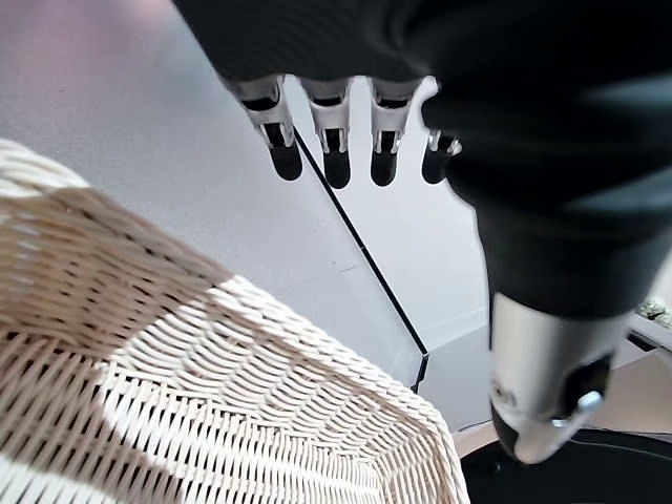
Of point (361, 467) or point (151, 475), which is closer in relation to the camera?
point (151, 475)

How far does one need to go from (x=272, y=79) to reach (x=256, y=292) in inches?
4.44

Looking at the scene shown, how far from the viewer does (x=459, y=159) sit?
0.200ft

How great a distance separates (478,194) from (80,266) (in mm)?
161

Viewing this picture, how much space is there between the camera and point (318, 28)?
0.061m

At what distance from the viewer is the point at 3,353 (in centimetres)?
14.6

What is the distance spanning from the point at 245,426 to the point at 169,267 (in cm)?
11.8

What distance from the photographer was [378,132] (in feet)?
0.515

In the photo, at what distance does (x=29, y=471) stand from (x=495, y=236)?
0.190 meters

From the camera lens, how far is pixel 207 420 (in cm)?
19.5

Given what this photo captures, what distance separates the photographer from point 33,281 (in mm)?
140

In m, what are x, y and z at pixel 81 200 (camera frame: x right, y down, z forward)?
(-0.100, -0.027, 0.126)

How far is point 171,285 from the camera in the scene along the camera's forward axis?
158mm

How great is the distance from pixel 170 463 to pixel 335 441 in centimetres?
12.1

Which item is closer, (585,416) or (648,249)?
(648,249)

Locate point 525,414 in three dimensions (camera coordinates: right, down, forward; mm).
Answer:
(43, 34, 78)

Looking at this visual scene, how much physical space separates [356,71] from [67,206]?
0.400 feet

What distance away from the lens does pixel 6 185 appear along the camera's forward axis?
0.371ft

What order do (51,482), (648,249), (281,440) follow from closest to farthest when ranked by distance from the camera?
(648,249), (51,482), (281,440)

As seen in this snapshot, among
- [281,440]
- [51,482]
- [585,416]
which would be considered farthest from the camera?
[281,440]

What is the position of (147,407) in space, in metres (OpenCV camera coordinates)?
(-0.104, 0.073, 0.175)

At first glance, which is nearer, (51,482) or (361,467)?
(51,482)

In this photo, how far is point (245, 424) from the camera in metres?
0.211
